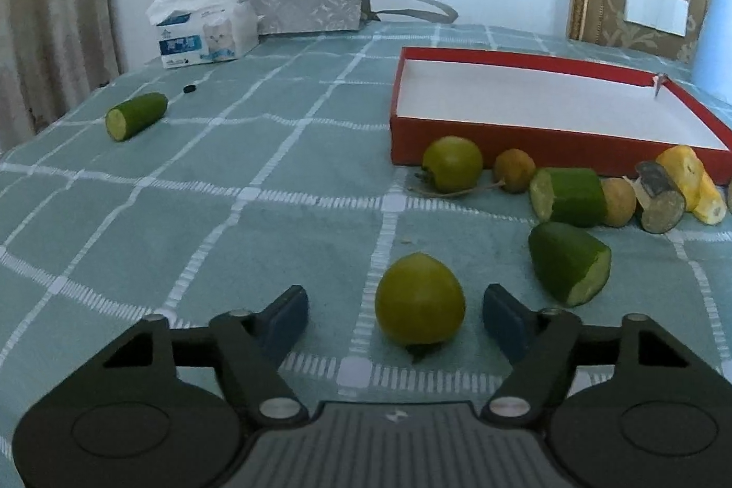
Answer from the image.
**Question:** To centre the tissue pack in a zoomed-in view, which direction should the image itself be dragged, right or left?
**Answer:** right

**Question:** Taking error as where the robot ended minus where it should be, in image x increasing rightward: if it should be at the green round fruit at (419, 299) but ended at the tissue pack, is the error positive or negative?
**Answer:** negative

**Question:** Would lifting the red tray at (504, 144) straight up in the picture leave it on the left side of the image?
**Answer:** no

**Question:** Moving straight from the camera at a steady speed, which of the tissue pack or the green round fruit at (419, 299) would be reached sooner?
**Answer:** the green round fruit

